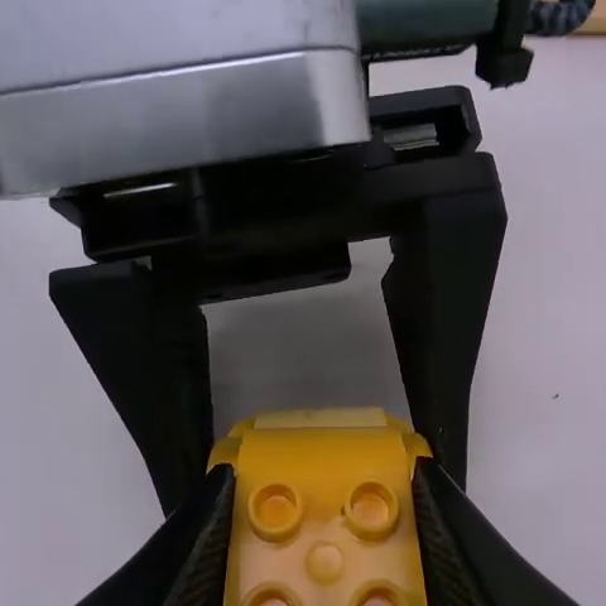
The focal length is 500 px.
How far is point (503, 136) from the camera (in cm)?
25.4
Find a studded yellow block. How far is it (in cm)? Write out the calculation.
Location: (325, 520)
Endpoints: (235, 507), (412, 507)
Size in the image = 412 − 235 = 177 px
True size ≈ 3.1 cm
Depth = focal length × true size / size in the image = 500 × 3.1 / 177 = 8.8 cm
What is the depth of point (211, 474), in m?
0.09
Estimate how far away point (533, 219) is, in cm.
21.2
